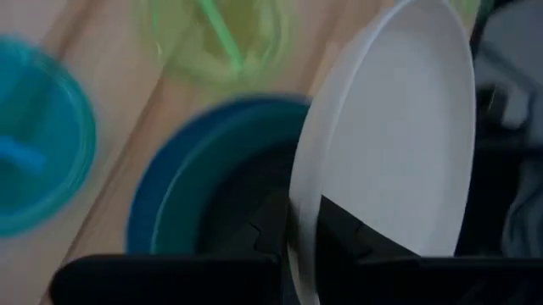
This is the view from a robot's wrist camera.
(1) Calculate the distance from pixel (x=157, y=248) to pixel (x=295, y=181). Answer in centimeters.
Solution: 16.2
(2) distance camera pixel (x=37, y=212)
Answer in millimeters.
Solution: 215
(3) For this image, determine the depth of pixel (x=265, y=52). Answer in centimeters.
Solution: 28.9
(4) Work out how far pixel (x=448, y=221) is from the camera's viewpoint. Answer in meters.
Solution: 0.192
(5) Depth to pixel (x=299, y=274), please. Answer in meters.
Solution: 0.086
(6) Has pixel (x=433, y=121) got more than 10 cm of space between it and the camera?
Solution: Yes
